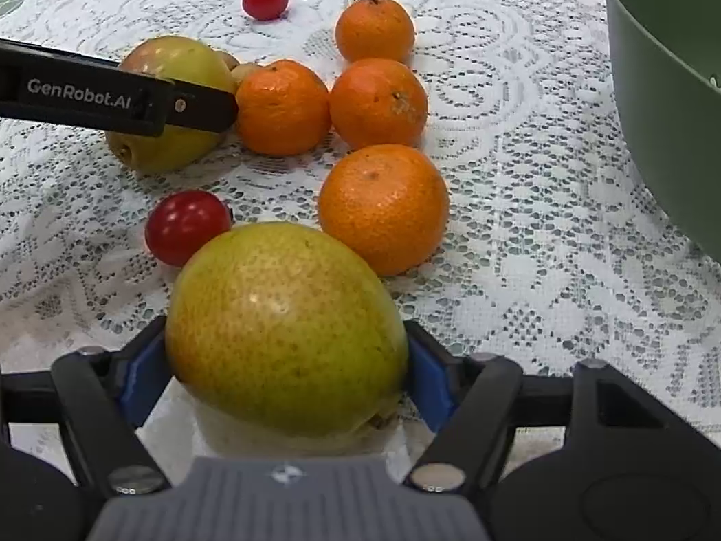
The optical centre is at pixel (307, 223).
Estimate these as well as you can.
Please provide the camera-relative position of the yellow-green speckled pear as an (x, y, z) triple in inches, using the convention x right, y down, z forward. (0.0, 1.0, 4.2)
